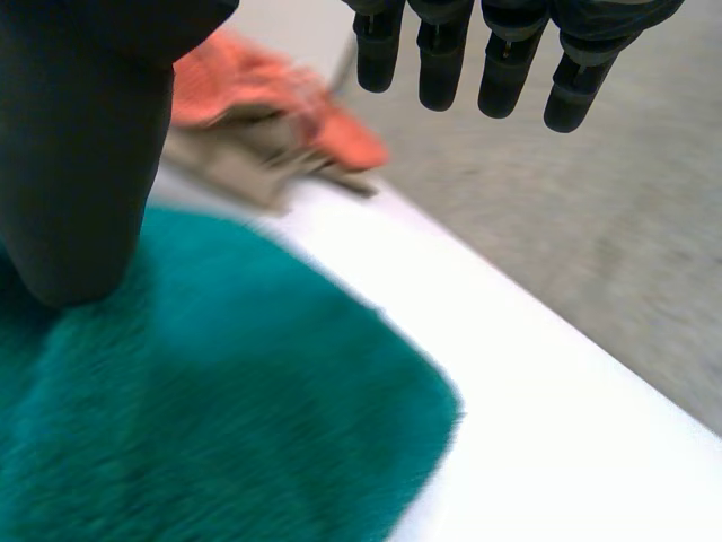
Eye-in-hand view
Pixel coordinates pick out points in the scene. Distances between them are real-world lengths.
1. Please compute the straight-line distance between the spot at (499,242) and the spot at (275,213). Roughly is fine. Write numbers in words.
sixteen inches
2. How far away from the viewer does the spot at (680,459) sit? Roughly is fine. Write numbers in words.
sixteen inches
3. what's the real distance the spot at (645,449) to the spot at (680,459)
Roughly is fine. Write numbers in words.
two inches
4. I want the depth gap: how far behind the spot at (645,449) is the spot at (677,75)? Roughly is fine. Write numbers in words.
six inches
